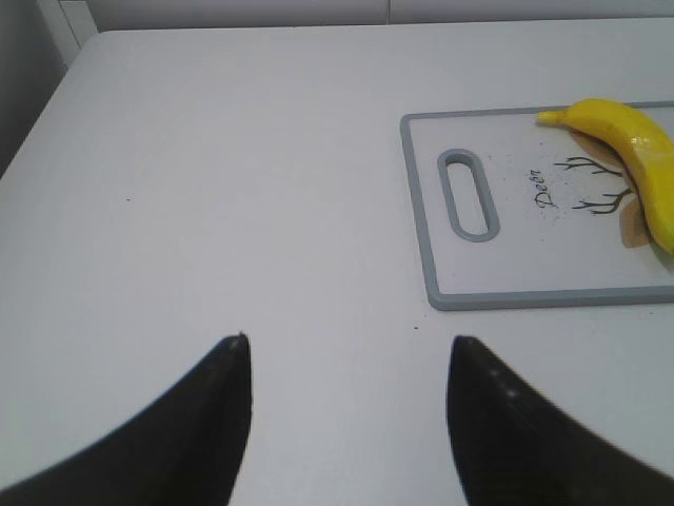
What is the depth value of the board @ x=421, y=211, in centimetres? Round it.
In this image, the depth of the board @ x=421, y=211 is roughly 44 centimetres.
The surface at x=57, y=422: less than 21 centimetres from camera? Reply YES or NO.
NO
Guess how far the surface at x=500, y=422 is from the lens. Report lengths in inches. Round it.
The camera sees the surface at x=500, y=422 at a depth of 3 inches.
